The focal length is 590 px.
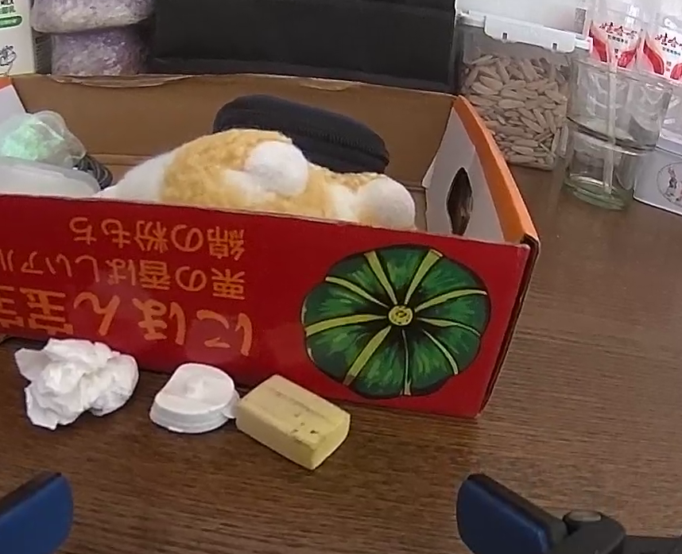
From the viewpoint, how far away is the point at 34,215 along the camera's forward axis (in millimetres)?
171

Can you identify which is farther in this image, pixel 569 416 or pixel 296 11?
pixel 296 11

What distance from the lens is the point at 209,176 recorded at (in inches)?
7.07

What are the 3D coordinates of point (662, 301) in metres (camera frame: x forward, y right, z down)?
(0.303, 0.185, 0.009)

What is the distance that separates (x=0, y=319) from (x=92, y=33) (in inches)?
14.60

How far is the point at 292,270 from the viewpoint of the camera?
175mm

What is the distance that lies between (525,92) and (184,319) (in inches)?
14.75

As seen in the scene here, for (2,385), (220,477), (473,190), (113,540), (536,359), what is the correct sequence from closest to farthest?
1. (113,540)
2. (220,477)
3. (2,385)
4. (536,359)
5. (473,190)

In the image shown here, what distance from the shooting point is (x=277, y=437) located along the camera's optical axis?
0.174 metres

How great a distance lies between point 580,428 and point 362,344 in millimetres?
91

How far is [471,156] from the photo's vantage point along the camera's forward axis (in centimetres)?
28.1

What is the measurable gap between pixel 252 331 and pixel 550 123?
376mm

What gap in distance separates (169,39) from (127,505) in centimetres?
42.0

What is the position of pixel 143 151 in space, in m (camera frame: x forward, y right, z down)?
(0.391, -0.135, -0.090)

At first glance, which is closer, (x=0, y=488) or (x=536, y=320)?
(x=0, y=488)

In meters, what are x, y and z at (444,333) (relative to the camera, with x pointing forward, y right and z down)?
(0.182, 0.032, 0.017)

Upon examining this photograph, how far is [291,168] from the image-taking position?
184 millimetres

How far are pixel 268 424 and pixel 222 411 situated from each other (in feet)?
0.057

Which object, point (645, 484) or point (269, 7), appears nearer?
point (645, 484)

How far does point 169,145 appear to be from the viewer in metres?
0.388

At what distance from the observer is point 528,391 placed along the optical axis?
220 mm

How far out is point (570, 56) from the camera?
0.433m

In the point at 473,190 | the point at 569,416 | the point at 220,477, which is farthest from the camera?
the point at 473,190
